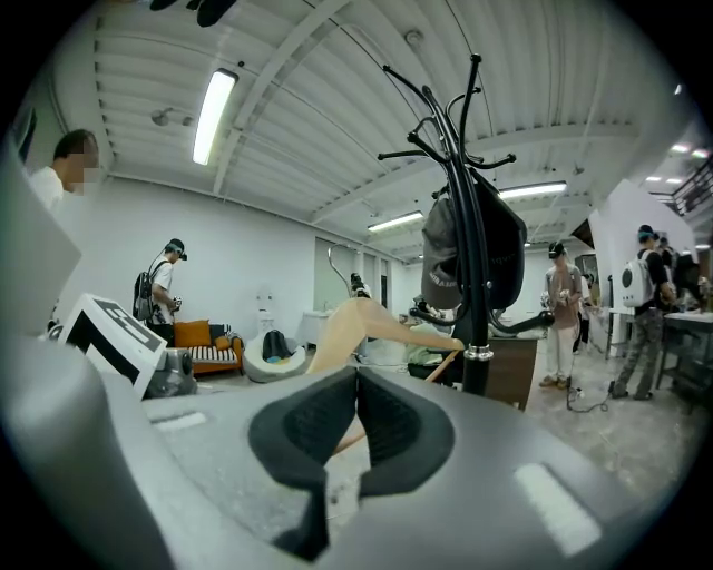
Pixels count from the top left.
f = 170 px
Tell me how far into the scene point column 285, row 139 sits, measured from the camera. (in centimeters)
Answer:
~161.1 cm
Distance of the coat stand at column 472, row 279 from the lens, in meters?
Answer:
~0.276 m
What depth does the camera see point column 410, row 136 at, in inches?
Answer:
~9.8 in
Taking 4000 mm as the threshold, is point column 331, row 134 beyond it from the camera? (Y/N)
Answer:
N
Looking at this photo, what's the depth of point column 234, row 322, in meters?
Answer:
~2.429 m
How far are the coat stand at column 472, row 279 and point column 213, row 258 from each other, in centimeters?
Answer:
~328.4 cm
